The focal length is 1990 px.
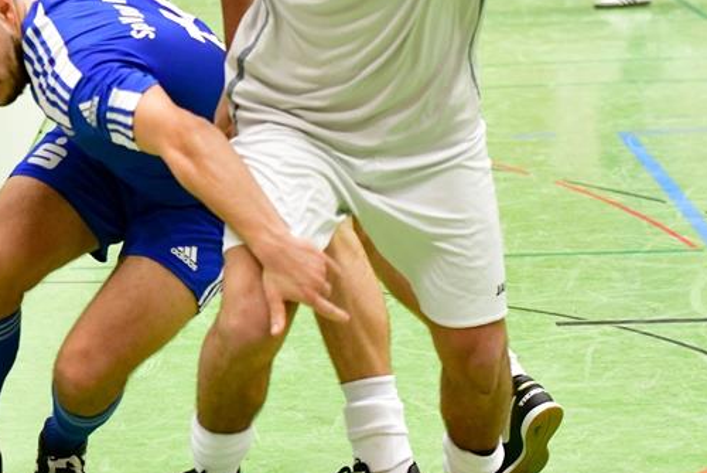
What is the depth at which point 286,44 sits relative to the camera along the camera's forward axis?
402 centimetres

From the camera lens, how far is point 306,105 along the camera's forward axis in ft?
13.1

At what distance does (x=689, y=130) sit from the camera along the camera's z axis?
8835 millimetres

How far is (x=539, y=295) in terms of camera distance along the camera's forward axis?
6.44 metres

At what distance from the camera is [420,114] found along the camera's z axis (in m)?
3.96

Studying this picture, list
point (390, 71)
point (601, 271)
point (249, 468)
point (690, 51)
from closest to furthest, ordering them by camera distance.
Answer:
1. point (390, 71)
2. point (249, 468)
3. point (601, 271)
4. point (690, 51)

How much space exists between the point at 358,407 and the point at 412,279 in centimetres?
46

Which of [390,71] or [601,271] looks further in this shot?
[601,271]

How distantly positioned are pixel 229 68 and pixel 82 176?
50cm

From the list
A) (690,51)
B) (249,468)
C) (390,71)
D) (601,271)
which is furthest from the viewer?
(690,51)

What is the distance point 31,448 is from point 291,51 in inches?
61.2

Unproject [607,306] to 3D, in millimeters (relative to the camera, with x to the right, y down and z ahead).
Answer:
(784, 216, 6311)

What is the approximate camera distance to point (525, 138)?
28.7 ft

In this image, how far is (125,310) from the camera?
4248mm

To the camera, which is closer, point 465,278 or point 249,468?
point 465,278

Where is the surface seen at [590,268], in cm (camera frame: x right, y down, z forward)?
(78, 10, 675)

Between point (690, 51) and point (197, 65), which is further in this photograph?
point (690, 51)

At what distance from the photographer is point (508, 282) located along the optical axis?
21.8ft

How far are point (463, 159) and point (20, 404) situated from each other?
1.89 meters

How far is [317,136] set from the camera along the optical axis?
13.0 ft

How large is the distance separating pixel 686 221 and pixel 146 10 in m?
3.42

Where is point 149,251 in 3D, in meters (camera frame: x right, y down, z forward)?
(-0.44, 0.03, 4.31)

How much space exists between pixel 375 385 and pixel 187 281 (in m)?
0.48
